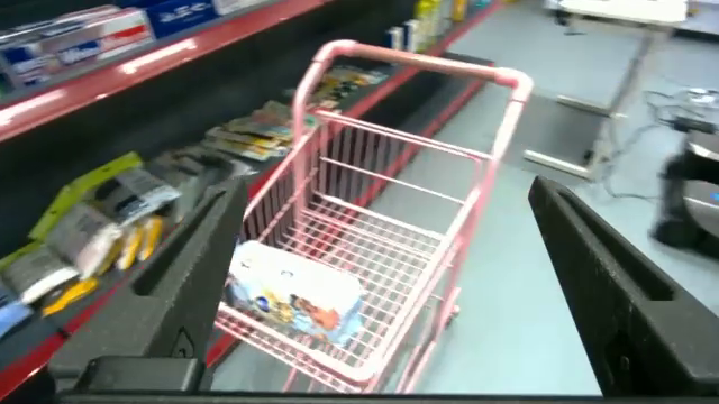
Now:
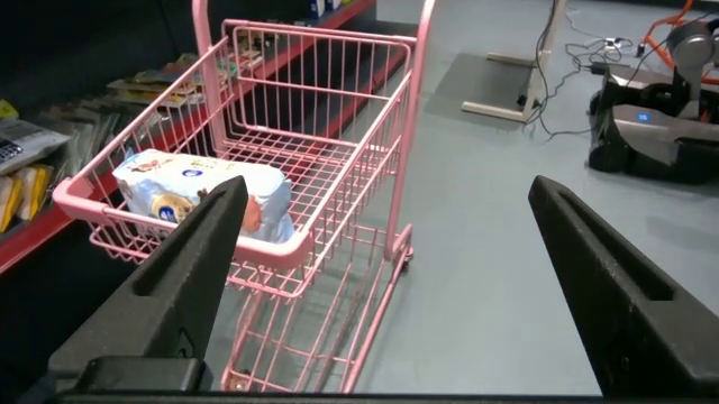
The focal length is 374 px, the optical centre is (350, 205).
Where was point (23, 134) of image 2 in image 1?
[146, 189]
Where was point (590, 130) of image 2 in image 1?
[658, 197]
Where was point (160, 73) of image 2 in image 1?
[250, 122]
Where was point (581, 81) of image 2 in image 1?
[658, 137]
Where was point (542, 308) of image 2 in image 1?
[580, 386]
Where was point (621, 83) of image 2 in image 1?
[701, 153]
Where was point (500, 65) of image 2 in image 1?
[571, 110]
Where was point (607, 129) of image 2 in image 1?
[678, 205]
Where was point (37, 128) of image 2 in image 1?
[156, 182]
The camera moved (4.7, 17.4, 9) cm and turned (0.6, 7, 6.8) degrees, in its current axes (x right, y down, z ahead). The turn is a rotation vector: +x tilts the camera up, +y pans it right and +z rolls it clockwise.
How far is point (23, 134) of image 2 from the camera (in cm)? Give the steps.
In image 1: (146, 189)
Lens distortion: small
With the camera's turn undone = (146, 189) rotated by (-0.6, -7, -6.8) degrees = (82, 221)
Shift in y = 221 - 134 = 87 px
Pixels from centre = 221 - 205 = 16 px
Depth = (focal length × move down - pixels from centre × move ahead) / shift = (374 × 17.4 - 16 × 9) / 87 = (6507.6 - 144) / 87 = 6363.6 / 87 = 73.1 cm
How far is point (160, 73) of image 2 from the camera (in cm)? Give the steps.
In image 1: (250, 122)
Lens distortion: small
With the camera's turn undone = (250, 122) rotated by (-0.6, -7, -6.8) degrees = (190, 138)
Shift in y = 138 - 73 = 65 px
Pixels from centre = 138 - 205 = -67 px
Depth = (focal length × move down - pixels from centre × move ahead) / shift = (374 × 17.4 - (-67) × 9) / 65 = (6507.6 - (-603)) / 65 = 7110.6 / 65 = 109.4 cm
